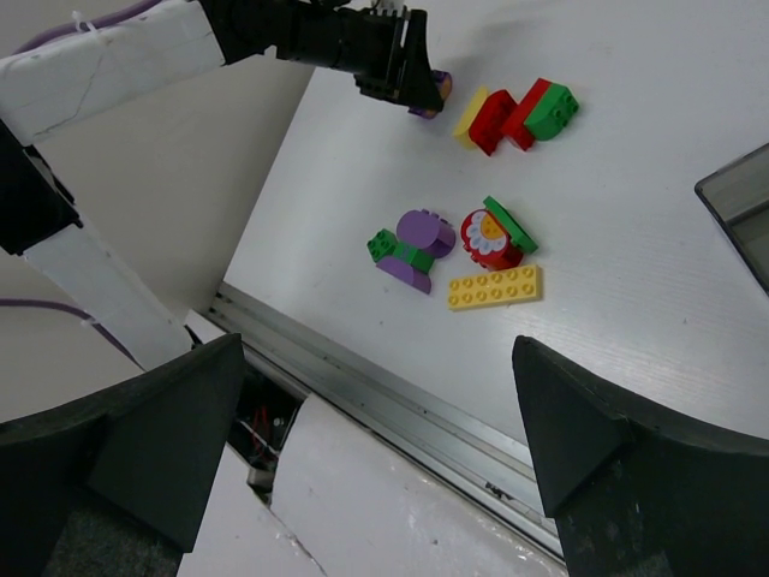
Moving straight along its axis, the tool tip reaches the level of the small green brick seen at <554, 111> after 33.3 cm.
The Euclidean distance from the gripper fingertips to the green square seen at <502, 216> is 32.2 cm.
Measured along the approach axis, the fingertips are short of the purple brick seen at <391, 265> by 27.0 cm.
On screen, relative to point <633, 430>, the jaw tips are higher.
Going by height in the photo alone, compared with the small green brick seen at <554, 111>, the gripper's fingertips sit lower.
